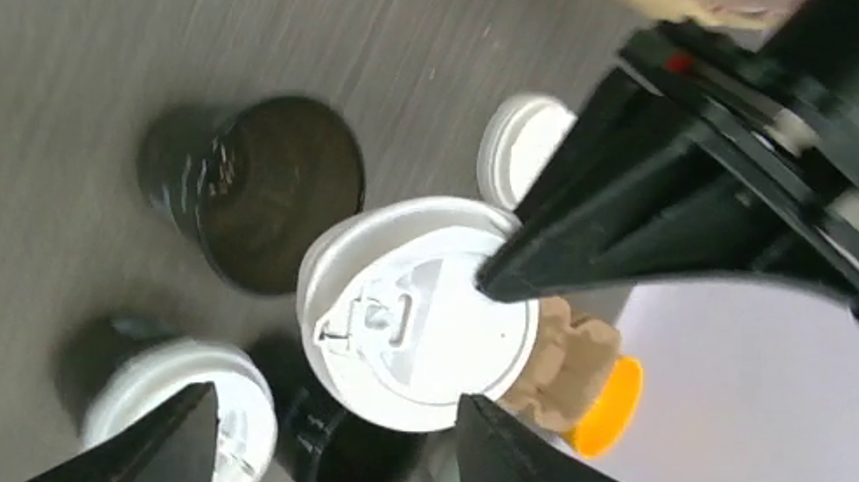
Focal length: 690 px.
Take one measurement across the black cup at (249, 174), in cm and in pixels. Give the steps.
Actual size ~ 8.0 cm
Endpoints: (193, 242), (312, 99)
Apparent size = sqrt((312 - 193)**2 + (242 - 99)**2) = 186 px
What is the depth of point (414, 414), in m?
0.249
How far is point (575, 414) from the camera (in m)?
0.621
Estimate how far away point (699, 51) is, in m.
0.192
